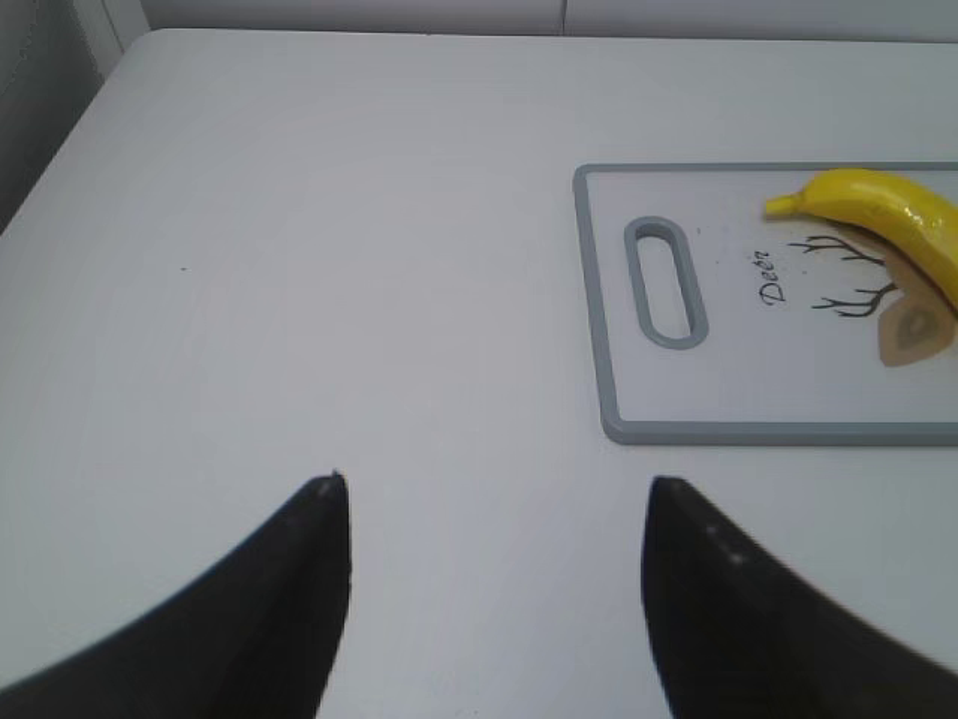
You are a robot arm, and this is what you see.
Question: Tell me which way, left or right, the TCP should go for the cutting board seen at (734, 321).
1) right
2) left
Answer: 1)

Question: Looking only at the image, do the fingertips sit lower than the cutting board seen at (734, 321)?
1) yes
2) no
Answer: 1)

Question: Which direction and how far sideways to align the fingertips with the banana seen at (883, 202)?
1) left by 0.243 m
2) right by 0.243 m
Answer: 2)

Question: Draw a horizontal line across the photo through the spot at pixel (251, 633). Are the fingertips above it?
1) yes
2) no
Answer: 1)

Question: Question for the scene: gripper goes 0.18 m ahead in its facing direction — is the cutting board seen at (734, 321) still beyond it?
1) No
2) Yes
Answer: 2)

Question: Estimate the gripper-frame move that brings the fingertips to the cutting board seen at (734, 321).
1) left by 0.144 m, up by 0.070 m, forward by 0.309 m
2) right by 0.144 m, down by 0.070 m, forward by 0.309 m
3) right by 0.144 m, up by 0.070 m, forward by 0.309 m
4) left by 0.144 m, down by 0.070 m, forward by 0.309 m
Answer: 2)

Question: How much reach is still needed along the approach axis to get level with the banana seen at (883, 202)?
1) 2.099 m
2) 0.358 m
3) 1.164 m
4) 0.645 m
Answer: 2)

